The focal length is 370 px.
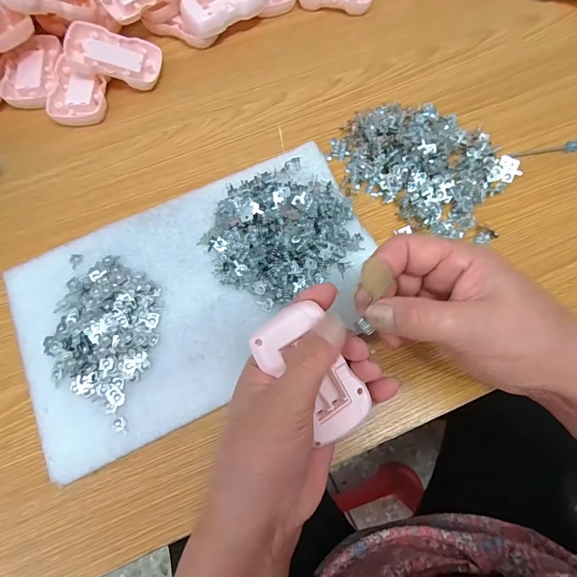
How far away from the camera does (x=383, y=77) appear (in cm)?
40.4

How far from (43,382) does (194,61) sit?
1.181ft

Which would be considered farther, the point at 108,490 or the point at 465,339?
the point at 108,490

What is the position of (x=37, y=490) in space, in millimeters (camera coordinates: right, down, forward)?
(-187, 151, 274)

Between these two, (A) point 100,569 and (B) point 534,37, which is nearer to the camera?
(A) point 100,569

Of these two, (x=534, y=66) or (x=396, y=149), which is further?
(x=534, y=66)

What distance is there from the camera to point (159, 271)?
317 mm

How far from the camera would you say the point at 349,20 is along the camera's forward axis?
0.43 meters

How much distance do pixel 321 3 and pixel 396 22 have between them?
0.303 feet

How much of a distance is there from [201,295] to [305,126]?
20.8cm

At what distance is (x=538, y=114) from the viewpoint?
390 millimetres

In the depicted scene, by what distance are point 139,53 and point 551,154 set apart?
1.440 ft

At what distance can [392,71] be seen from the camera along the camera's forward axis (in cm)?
40.7

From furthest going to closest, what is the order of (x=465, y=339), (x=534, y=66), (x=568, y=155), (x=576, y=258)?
(x=534, y=66) > (x=568, y=155) > (x=576, y=258) > (x=465, y=339)

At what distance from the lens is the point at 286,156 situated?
35.4 cm

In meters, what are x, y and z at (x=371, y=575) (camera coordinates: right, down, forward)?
(0.067, 0.233, 0.297)

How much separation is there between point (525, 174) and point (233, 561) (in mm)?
404

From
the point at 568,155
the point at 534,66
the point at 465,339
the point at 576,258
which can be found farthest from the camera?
the point at 534,66

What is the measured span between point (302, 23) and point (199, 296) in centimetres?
35.3

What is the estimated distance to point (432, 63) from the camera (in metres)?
0.41

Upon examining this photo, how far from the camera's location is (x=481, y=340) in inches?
7.40

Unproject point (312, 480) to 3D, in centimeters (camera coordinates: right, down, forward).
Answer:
(1.4, 11.4, 21.8)

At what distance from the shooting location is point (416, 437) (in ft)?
3.19
